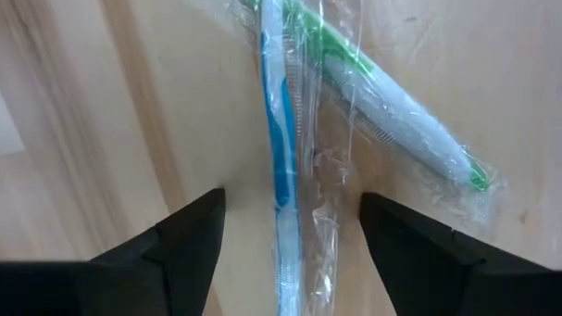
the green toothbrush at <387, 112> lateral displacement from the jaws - 3cm to the right
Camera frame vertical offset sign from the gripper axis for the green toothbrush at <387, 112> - up
